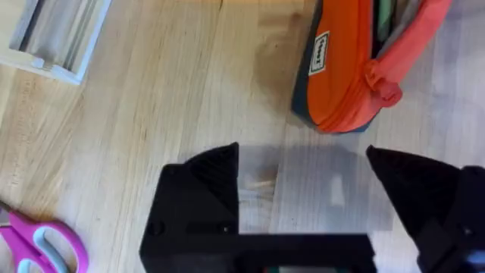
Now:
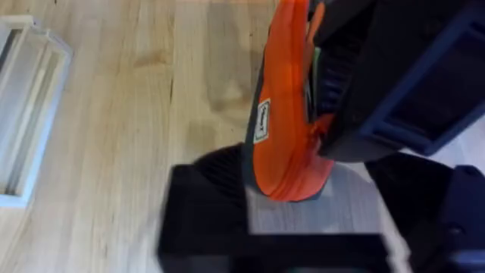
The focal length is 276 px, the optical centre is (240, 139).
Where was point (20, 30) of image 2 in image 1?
out of view
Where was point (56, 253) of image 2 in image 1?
[103, 128]
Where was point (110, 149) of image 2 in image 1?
[157, 45]
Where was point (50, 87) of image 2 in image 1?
out of view
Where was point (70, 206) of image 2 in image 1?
[118, 91]
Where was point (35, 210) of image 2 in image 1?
[87, 89]
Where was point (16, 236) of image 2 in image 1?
[70, 108]
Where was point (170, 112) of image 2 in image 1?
[218, 20]
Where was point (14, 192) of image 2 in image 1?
[70, 68]
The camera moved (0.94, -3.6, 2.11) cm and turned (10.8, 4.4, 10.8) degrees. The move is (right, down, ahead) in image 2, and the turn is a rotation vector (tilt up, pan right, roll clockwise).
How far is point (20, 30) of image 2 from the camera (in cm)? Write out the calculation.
Match in image 1: out of view, so can't triangulate
Depth by eye ≈ 28.4 cm
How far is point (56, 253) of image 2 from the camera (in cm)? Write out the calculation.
Match in image 1: (103, 128)
Lens distortion: small
Corrected for the turn = (103, 128) rotated by (-10.8, -4.4, -10.8) degrees = (78, 211)
Disparity in y = 211 - 253 = -42 px
Pixels from centre = 211 - 139 = 72 px
Depth = (focal length × move down - pixels from centre × move ahead) / disparity = (276 × (-3.6) - 72 × 2.11) / (-42) = (-993.6 - 151.92) / (-42) = -1145.52 / (-42) = 27.3 cm
